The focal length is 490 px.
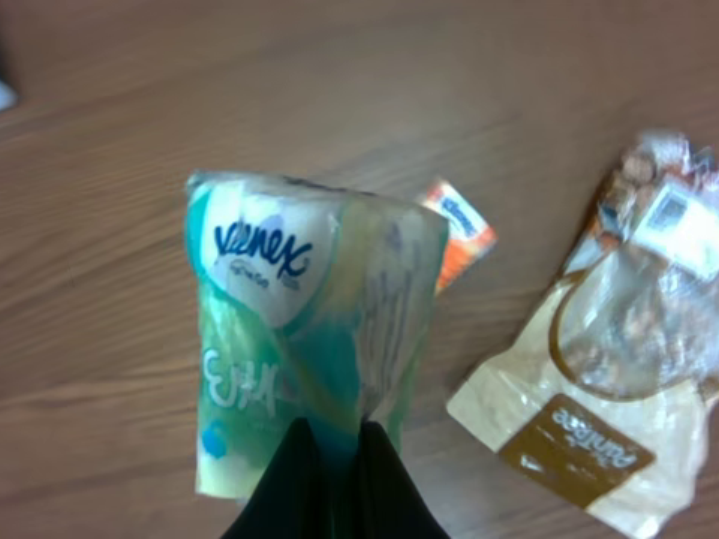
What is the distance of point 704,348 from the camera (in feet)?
0.955

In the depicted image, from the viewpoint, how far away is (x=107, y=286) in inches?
14.65

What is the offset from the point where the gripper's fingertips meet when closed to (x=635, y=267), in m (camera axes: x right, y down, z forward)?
(0.171, -0.036, 0.204)

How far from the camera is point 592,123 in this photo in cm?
35.2

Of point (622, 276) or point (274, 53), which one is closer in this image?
point (622, 276)

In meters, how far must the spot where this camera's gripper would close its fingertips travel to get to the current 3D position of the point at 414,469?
0.289

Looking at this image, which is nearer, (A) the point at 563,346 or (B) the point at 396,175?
(A) the point at 563,346

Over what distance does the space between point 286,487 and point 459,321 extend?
303 millimetres

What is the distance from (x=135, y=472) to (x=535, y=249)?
346 millimetres

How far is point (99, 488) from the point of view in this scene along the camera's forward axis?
1.219ft

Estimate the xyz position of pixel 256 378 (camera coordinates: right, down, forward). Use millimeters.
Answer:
(-18, 19, 84)

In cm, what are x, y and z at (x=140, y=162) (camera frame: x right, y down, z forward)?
(-17.0, -8.3, 37.1)

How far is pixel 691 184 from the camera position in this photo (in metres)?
0.293

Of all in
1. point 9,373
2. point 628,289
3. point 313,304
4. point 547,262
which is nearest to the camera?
point 313,304

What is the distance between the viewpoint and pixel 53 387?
374 mm

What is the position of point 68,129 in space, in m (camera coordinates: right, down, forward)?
(-0.230, -0.110, 0.375)

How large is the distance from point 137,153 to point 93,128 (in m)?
0.041

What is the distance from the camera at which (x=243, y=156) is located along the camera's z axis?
14.44 inches

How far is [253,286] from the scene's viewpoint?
0.263 feet

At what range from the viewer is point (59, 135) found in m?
0.375

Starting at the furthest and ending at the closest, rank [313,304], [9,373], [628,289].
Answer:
1. [9,373]
2. [628,289]
3. [313,304]

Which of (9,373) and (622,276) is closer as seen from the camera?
(622,276)

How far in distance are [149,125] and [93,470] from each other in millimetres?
273

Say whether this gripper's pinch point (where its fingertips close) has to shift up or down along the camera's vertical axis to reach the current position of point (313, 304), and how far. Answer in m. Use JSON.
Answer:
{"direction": "up", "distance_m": 0.029}

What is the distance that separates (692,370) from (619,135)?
0.553ft

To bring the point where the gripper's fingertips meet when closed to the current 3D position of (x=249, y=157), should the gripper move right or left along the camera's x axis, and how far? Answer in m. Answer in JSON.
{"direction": "left", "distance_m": 0.082}
